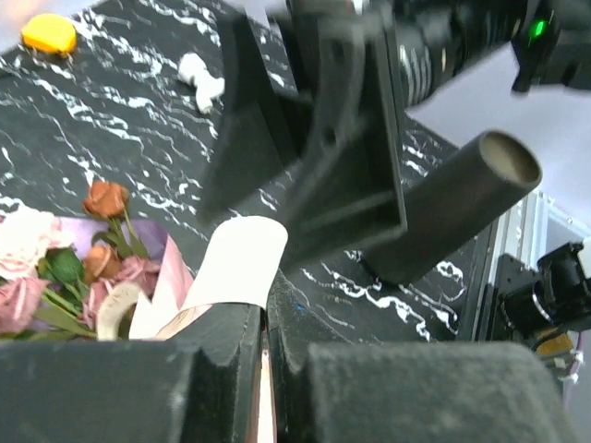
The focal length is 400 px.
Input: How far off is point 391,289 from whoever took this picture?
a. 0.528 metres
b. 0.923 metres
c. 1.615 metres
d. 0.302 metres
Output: a
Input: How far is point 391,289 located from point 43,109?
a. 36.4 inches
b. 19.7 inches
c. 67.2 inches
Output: b
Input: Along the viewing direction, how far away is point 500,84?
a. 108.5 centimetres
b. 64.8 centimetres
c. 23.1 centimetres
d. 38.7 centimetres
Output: b
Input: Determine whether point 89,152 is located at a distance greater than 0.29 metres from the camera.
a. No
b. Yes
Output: b
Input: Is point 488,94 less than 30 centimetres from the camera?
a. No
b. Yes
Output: a
